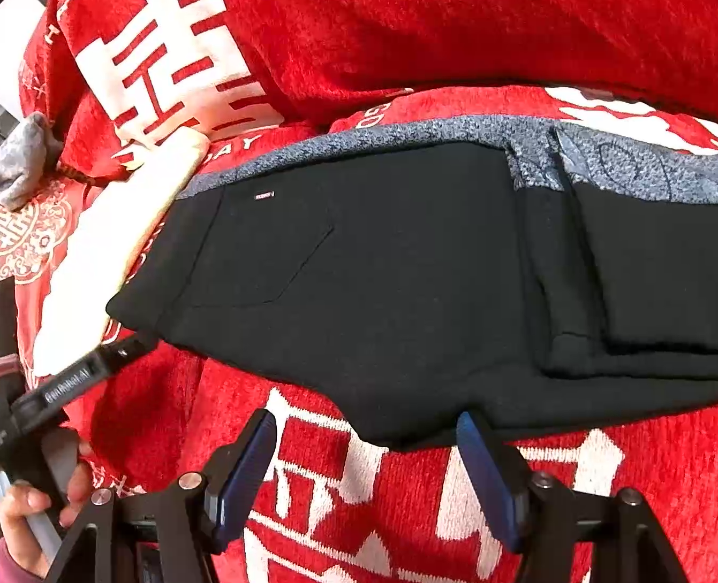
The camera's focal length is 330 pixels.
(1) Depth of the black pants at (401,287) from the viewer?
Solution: The camera is 157 mm from the black pants at (401,287).
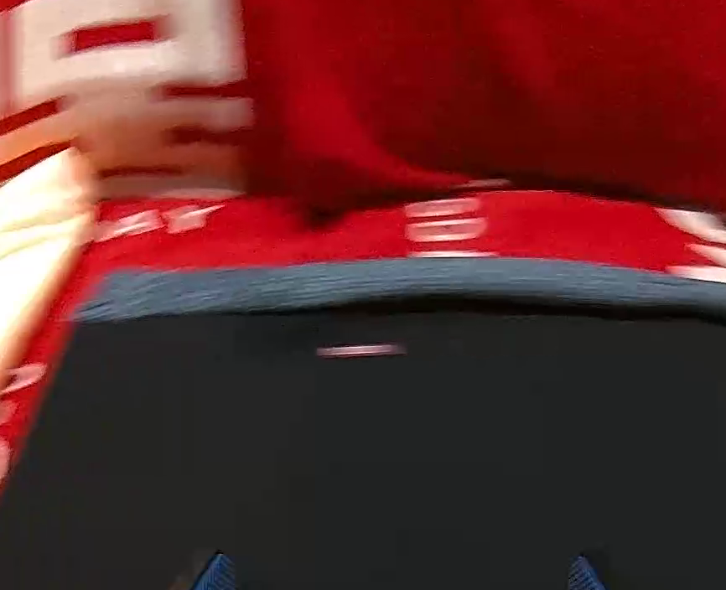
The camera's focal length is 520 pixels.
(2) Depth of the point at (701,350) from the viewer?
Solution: The camera is 207 mm from the point at (701,350).
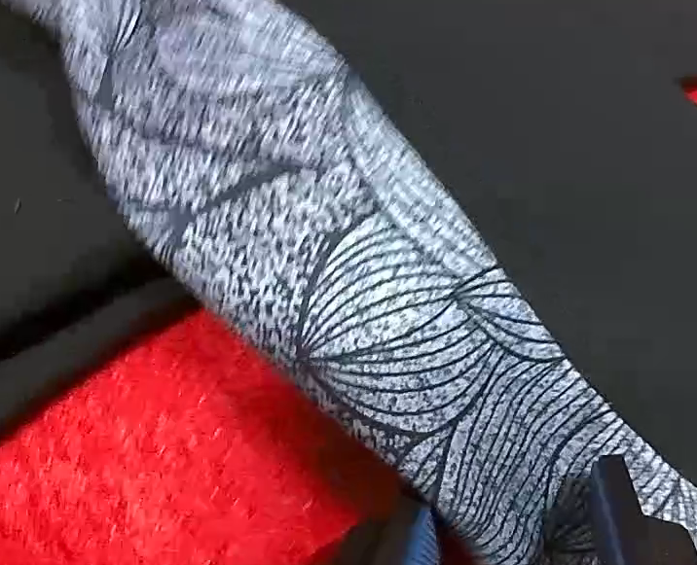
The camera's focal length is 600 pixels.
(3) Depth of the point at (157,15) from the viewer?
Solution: The camera is 134 mm from the point at (157,15).
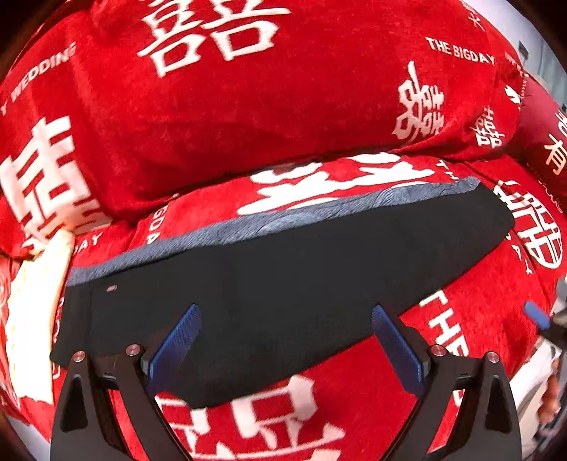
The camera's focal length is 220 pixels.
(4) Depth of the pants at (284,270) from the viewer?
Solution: The camera is 236 mm from the pants at (284,270).
